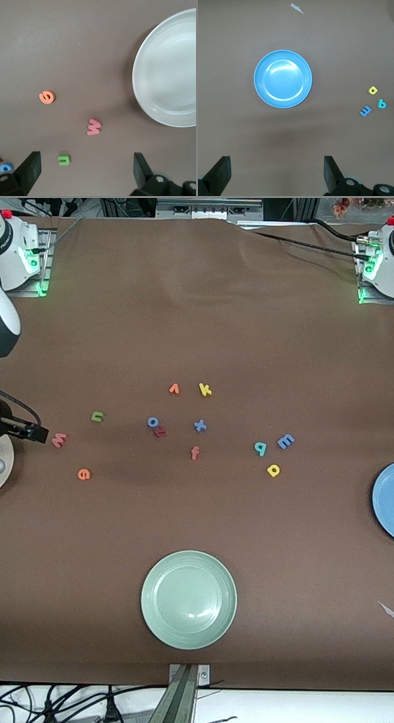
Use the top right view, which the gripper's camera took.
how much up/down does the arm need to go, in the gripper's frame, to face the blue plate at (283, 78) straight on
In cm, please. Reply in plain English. For the arm to point straight at the blue plate at (283, 78), its up/down shift in the gripper's own frame is 10.0 cm up.
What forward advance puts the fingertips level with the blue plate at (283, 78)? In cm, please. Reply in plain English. The forward offset of the blue plate at (283, 78) from the gripper's fingertips along the tool axis is 39.9 cm.
